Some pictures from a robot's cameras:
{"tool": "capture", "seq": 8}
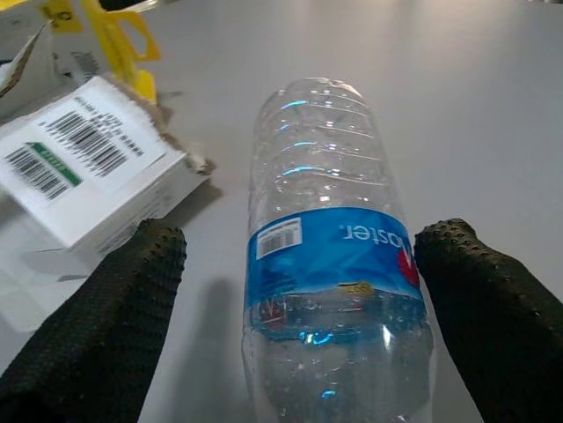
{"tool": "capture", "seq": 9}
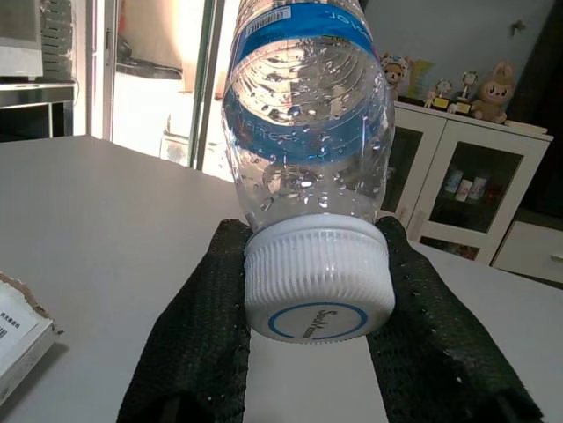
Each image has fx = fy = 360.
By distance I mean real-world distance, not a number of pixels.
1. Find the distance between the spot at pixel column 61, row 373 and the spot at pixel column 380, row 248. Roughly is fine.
22 cm
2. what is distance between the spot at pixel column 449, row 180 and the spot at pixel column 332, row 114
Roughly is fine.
118 cm
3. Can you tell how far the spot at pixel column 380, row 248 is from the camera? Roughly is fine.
7 cm
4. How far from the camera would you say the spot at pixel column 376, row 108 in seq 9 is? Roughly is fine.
10 cm
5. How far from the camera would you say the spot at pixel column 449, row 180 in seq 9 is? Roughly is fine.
115 cm
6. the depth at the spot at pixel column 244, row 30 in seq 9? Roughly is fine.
11 cm
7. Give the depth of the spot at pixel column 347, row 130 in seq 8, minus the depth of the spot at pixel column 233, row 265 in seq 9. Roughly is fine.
5 cm
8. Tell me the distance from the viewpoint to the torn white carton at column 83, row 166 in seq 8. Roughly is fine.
14 cm
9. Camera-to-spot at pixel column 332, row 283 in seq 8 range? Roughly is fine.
8 cm
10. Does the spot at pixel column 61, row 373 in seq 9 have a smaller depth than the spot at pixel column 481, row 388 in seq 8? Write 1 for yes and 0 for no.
0
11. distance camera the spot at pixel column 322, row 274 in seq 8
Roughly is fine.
8 cm
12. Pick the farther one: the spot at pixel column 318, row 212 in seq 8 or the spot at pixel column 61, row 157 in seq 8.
the spot at pixel column 61, row 157 in seq 8
